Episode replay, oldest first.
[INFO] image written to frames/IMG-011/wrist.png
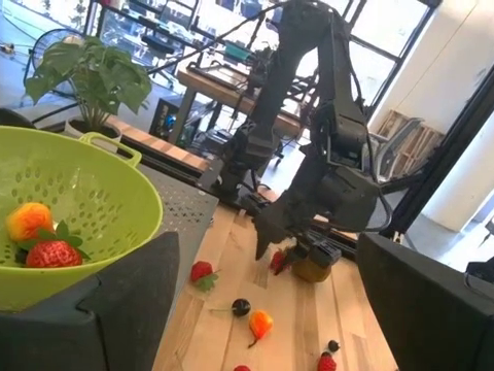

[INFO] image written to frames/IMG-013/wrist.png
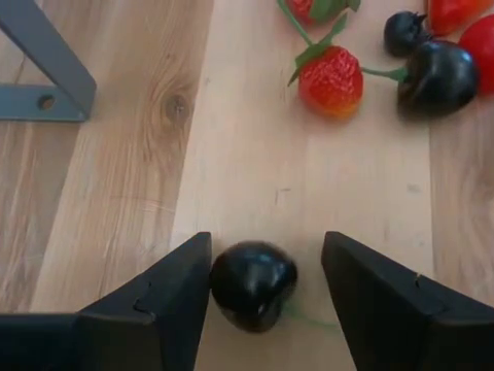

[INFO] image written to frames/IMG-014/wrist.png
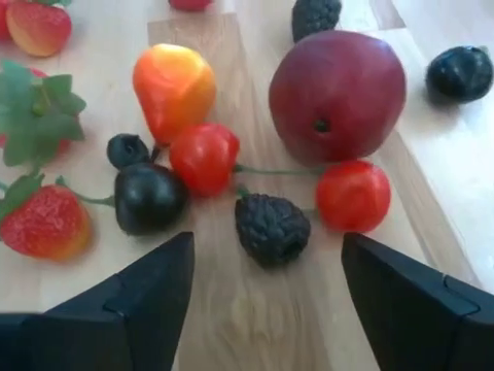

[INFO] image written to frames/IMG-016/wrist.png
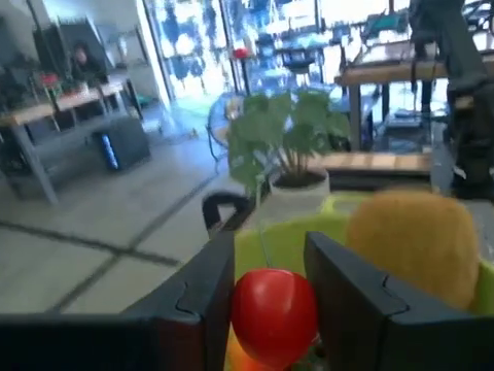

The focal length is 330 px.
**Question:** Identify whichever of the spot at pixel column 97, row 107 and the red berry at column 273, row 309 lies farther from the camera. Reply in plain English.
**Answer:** Between the spot at pixel column 97, row 107 and the red berry at column 273, row 309, the greater distance from the camera belongs to the spot at pixel column 97, row 107.

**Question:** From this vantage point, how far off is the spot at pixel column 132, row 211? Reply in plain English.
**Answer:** From the lens, the spot at pixel column 132, row 211 is about 273 cm away.

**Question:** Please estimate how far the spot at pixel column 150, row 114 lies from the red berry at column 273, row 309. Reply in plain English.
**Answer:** The estimated distance from the red berry at column 273, row 309 to the spot at pixel column 150, row 114 is 475 cm.

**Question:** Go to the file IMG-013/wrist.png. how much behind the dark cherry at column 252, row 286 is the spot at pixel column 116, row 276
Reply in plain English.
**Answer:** Along the optical axis, the spot at pixel column 116, row 276 is offset behind the dark cherry at column 252, row 286 by 2 cm.

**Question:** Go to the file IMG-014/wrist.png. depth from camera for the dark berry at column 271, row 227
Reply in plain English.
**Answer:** Relative to the camera, the dark berry at column 271, row 227 sits at a depth of 11 cm.

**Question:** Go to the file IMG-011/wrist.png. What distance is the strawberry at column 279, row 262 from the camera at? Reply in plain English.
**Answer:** The photo places the strawberry at column 279, row 262 at a depth of 57 cm.

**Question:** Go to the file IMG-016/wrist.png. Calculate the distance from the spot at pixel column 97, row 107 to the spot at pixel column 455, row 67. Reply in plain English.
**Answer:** Going straight from the spot at pixel column 97, row 107 to the spot at pixel column 455, row 67 covers 373 cm.

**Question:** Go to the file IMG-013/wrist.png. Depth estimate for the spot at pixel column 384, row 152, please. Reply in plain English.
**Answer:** Judging by eye, the spot at pixel column 384, row 152 is 12 cm from the camera.

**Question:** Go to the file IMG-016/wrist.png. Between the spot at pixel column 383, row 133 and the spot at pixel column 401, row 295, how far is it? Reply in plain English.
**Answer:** The spot at pixel column 383, row 133 lies at a distance from the spot at pixel column 401, row 295 of about 289 cm.

